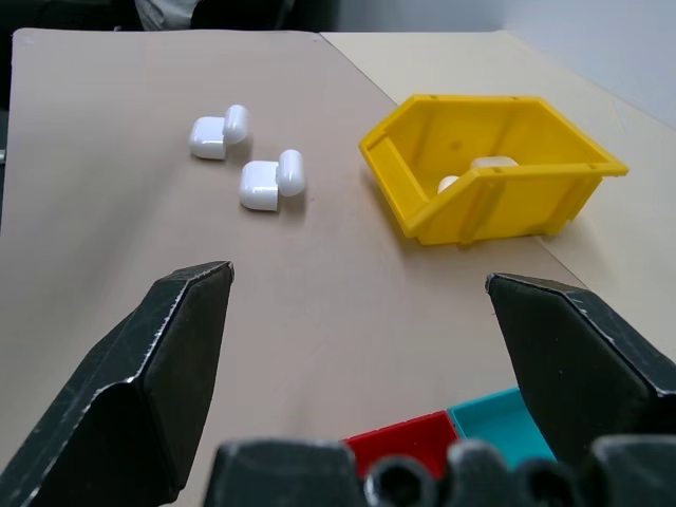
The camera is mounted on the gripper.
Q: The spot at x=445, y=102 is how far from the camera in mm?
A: around 347 mm
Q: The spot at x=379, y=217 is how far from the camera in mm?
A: around 335 mm
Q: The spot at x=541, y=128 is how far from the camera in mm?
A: around 370 mm
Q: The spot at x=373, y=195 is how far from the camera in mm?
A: around 354 mm
